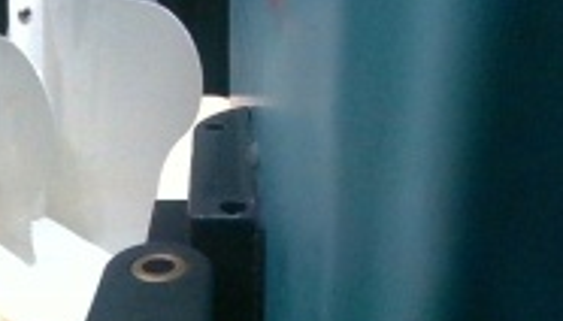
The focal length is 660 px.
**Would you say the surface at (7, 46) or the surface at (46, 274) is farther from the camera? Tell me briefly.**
It would be the surface at (46, 274).

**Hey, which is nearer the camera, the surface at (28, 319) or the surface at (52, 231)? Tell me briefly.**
The closer one is the surface at (28, 319).

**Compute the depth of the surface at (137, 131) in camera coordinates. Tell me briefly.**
Roughly 383 mm.

